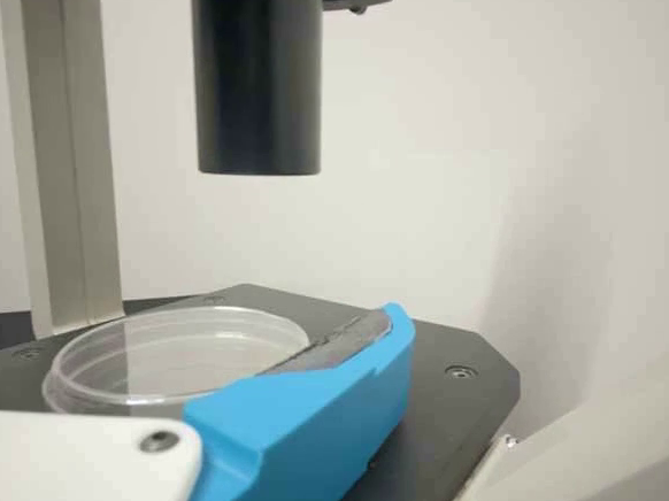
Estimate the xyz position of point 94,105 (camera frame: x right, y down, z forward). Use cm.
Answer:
(-11.8, -7.2, 25.2)

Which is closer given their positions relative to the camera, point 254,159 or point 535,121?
point 254,159

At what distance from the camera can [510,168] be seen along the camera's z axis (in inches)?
18.17

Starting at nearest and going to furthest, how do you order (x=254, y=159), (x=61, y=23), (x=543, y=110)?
(x=254, y=159) → (x=61, y=23) → (x=543, y=110)

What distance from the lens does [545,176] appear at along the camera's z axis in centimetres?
45.1

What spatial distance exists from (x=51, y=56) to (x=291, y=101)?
147mm

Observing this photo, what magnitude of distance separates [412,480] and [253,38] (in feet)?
0.417

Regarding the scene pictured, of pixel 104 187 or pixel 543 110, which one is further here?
pixel 543 110

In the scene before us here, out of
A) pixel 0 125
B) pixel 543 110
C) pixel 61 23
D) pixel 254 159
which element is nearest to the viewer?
pixel 254 159

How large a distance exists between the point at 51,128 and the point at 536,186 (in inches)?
15.01

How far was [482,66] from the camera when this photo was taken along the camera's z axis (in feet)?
1.498

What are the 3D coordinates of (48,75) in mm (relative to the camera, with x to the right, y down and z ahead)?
(-131, -80, 236)

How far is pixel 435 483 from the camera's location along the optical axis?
11.3 centimetres

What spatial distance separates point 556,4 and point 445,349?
388mm

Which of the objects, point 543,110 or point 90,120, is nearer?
point 90,120

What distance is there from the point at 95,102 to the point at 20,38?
0.039 metres

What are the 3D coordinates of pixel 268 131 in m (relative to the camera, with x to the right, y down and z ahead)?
(-0.020, -0.037, 0.156)

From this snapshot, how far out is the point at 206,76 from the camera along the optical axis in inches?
6.20

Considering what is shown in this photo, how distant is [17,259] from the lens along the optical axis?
2.755ft

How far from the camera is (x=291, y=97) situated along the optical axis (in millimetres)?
156

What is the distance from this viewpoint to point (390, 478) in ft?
0.373

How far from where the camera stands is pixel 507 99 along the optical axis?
1.501ft

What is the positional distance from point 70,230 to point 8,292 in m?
0.717
